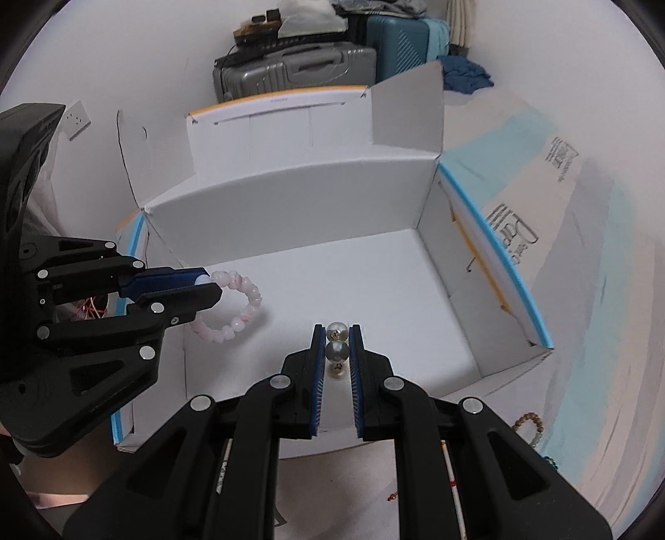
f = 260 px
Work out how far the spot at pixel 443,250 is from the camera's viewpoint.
289 millimetres
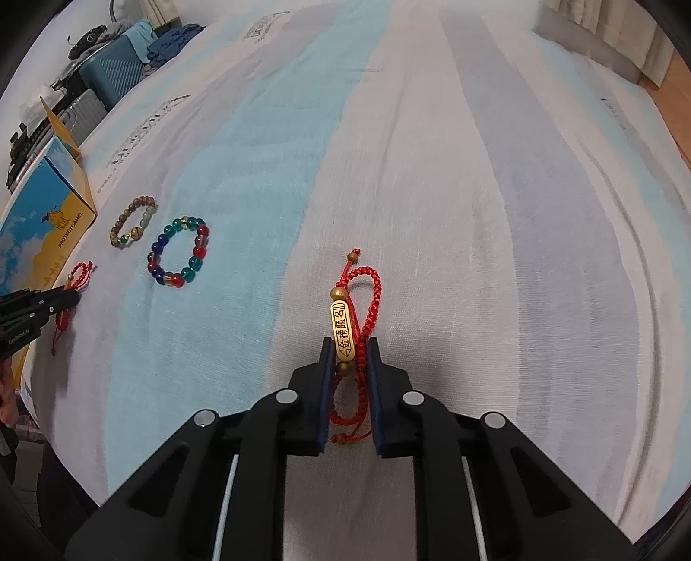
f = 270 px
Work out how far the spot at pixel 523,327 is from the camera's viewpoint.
138 millimetres
